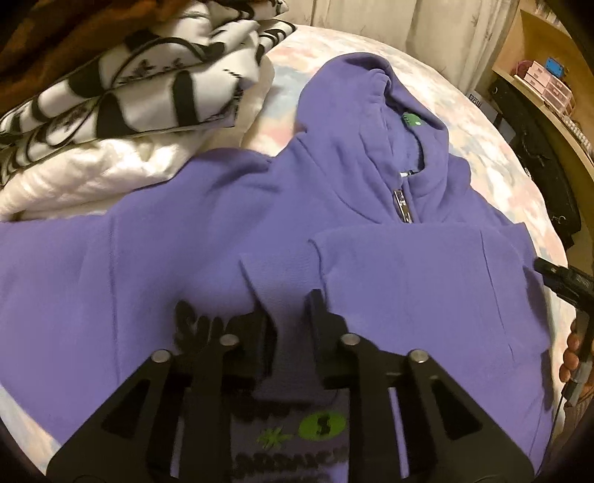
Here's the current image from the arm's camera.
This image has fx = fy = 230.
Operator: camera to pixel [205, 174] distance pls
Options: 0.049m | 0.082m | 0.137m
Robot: 0.137m
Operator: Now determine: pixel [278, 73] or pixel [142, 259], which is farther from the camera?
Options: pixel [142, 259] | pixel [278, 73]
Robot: pixel [278, 73]
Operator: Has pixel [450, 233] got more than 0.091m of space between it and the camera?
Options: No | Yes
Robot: Yes
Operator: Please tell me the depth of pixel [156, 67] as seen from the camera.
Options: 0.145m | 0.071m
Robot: 0.071m
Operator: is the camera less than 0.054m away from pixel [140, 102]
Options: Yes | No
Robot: No
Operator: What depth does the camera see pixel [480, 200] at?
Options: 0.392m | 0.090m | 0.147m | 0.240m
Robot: 0.240m
